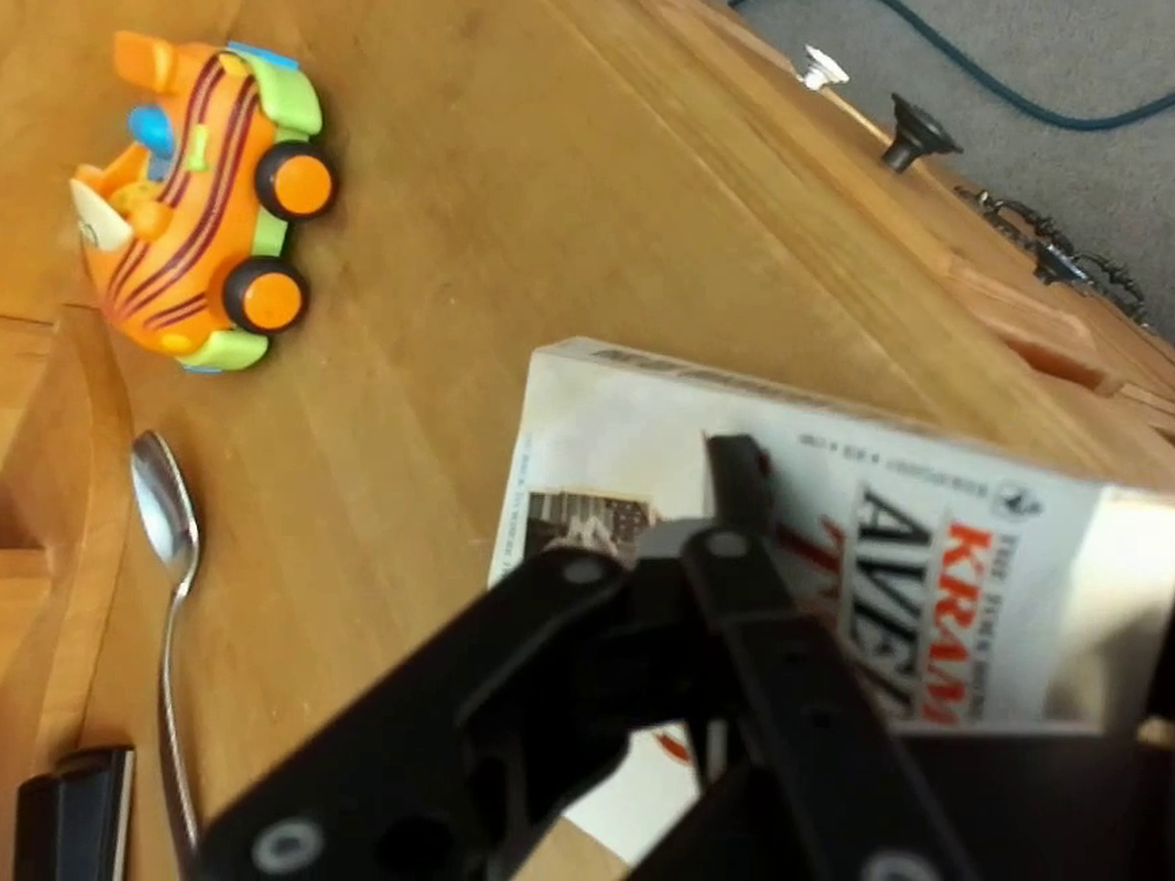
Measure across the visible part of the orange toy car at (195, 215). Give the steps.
Actual span ≈ 11.4 cm
Opposite edges: (161, 351), (238, 45)
Span in the image = √((238 − 161)² + (351 − 45)²) = 316 px
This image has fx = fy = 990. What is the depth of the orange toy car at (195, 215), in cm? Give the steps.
Distance from the camera = focal length × actual span ÷ span in the image = 990 × 11.4 ÷ 316 = 35.7 cm
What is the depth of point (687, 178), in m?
0.255
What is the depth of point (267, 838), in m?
0.080
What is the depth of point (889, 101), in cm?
110.1
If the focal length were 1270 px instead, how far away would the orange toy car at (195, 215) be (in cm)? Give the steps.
Distance from the camera = focal length × actual span ÷ span in the image = 1270 × 11.4 ÷ 316 = 45.8 cm
